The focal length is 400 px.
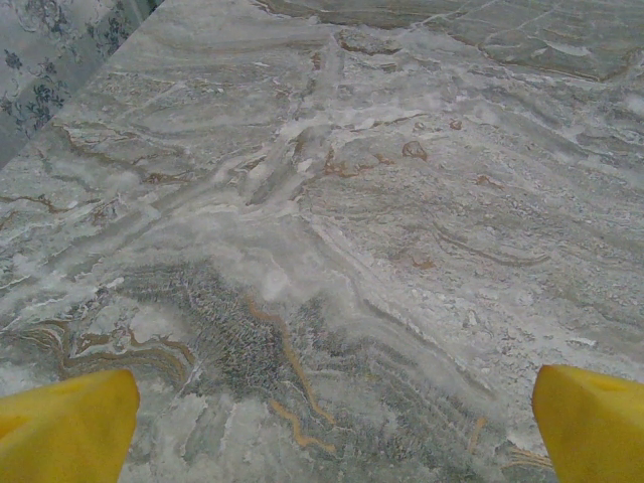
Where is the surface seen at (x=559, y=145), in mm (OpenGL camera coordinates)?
(129, 53, -216)

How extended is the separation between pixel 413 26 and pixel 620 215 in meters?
0.210

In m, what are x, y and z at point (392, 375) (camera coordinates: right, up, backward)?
(0.025, -0.050, -0.147)

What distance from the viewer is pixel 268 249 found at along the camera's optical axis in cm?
18.6

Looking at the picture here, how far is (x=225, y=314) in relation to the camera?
167 mm

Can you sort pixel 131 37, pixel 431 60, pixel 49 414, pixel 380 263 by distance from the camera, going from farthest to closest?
pixel 131 37 → pixel 431 60 → pixel 380 263 → pixel 49 414

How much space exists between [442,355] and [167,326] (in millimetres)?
112

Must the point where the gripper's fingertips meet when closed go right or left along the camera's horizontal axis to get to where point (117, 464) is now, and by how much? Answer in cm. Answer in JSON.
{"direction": "left", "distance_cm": 4.8}

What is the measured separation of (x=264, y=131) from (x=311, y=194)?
2.43 inches

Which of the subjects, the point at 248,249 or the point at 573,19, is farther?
the point at 573,19

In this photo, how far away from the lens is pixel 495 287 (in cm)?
16.7

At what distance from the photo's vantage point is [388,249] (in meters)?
0.182

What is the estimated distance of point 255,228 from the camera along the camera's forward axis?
0.194m

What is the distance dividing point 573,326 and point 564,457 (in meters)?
0.086

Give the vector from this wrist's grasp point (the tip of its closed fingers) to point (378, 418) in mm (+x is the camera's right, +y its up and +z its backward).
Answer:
(17, -27, -46)

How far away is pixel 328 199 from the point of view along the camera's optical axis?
20.2cm

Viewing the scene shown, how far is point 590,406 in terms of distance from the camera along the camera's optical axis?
74 mm

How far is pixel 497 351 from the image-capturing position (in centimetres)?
15.0

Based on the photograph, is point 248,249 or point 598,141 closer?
point 248,249

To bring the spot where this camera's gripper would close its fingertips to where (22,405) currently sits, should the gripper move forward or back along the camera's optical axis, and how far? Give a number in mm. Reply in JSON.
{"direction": "back", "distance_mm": 19}

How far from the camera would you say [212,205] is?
0.672ft

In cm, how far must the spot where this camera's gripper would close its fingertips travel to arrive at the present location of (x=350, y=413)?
5.5

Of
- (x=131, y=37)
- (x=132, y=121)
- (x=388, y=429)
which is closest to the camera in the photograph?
(x=388, y=429)

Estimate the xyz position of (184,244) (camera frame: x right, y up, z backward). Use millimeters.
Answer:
(-69, -1, -191)

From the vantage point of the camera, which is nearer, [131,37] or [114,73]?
[114,73]

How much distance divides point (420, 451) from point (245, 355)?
0.073 m

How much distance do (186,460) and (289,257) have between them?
0.089 m
